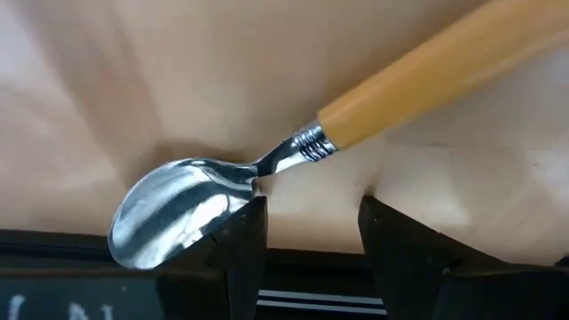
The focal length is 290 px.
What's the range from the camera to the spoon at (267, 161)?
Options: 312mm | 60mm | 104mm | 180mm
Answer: 104mm
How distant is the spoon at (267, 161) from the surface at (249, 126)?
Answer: 15mm
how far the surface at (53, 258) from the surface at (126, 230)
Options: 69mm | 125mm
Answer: 69mm
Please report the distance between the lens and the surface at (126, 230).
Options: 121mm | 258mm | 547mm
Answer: 121mm
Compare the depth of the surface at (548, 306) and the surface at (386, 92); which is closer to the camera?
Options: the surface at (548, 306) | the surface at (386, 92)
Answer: the surface at (548, 306)
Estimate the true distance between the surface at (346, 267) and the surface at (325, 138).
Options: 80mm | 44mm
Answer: 80mm
